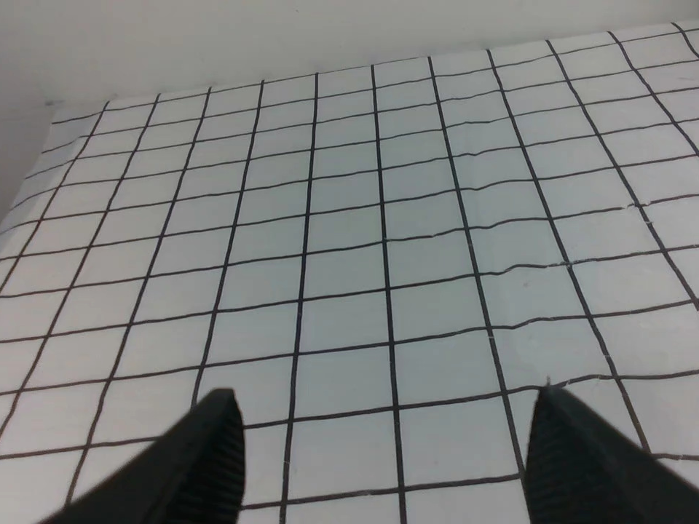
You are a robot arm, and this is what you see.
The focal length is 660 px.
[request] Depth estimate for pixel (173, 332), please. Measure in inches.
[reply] Around 13.7 inches.
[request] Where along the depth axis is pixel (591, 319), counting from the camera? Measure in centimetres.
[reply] Around 30.3 centimetres.
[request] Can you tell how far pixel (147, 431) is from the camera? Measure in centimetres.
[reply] Around 30.1 centimetres.
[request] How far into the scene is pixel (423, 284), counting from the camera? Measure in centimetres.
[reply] Around 34.2 centimetres.
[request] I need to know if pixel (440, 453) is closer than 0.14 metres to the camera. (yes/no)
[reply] No.
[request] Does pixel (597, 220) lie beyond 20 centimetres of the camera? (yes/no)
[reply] Yes.
